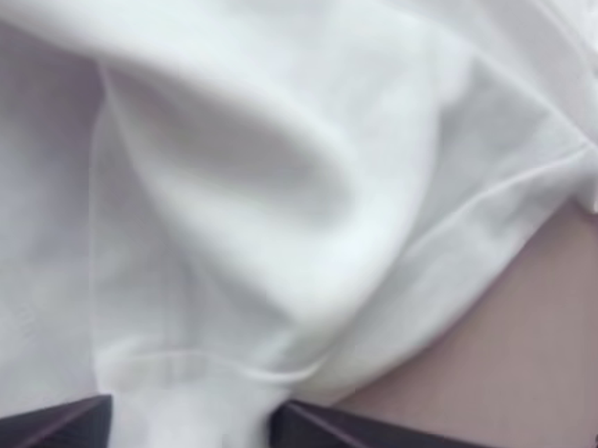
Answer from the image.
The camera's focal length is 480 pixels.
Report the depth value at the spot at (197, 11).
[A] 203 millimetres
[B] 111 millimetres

[B] 111 millimetres

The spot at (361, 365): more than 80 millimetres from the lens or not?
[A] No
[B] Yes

[B] Yes

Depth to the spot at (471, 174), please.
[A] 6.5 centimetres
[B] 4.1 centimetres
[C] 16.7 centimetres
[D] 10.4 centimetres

[C] 16.7 centimetres

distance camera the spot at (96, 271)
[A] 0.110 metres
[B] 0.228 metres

[A] 0.110 metres

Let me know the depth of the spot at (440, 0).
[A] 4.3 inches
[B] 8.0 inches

[B] 8.0 inches

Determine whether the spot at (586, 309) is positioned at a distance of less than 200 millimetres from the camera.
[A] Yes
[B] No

[B] No

